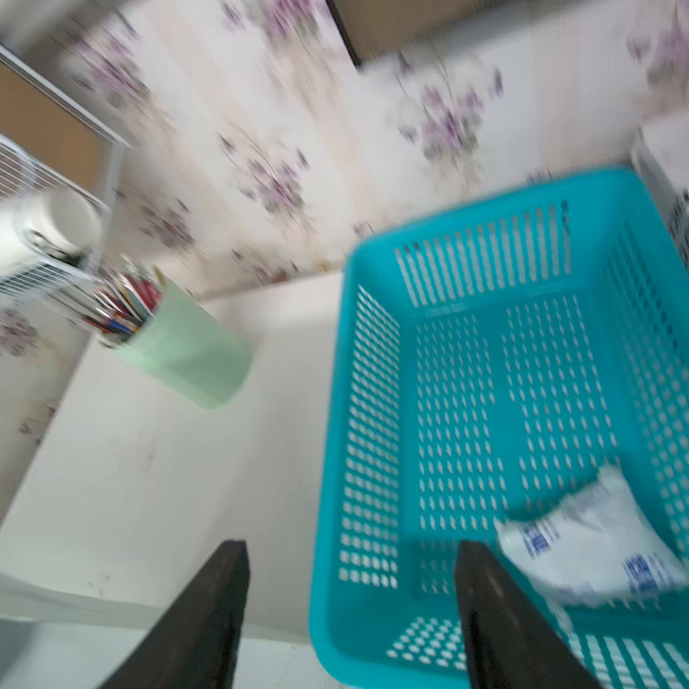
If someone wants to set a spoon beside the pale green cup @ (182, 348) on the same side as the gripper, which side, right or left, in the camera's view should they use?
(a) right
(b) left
(a) right

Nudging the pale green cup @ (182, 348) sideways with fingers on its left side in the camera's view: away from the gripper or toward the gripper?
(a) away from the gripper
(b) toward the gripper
(b) toward the gripper

